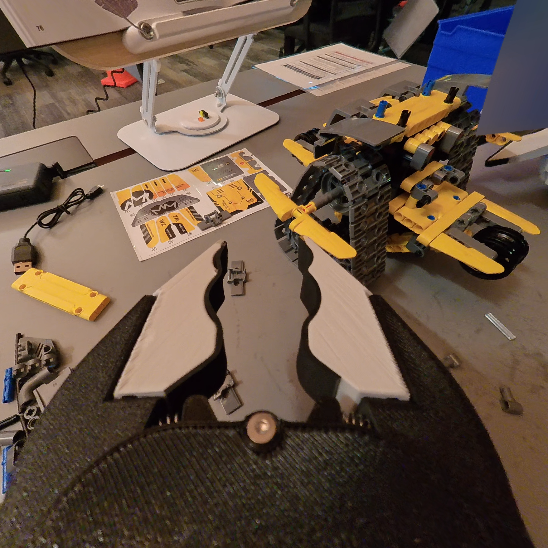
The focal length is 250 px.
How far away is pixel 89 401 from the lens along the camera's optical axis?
59 mm

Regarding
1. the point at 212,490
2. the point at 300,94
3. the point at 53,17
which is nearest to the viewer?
the point at 212,490

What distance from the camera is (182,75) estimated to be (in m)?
2.525

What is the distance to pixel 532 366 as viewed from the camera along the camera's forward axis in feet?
0.630

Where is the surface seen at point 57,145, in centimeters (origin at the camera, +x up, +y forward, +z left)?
(19.5, 36.5, 32.8)

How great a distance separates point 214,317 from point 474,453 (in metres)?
0.075

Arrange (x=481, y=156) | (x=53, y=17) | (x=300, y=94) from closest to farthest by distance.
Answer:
(x=53, y=17) < (x=481, y=156) < (x=300, y=94)

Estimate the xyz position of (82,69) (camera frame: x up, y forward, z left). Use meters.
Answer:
(2.275, 2.662, 2.127)

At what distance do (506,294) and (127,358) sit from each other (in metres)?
0.290

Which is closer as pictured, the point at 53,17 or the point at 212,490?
the point at 212,490

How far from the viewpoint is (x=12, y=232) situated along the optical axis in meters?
0.261

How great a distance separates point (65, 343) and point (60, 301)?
0.121ft

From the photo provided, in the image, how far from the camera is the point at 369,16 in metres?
1.708

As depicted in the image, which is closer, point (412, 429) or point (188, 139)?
point (412, 429)

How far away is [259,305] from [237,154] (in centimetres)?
24.3

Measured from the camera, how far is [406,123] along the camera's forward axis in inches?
6.00

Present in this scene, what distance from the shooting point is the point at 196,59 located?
111.22 inches

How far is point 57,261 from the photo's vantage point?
24.1 centimetres

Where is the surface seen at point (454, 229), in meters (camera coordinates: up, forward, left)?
(0.030, 0.171, -0.120)

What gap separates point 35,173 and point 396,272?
1.371 ft

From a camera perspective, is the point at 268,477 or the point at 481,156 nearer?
the point at 268,477

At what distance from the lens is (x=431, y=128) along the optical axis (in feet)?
0.542

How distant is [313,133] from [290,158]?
109mm
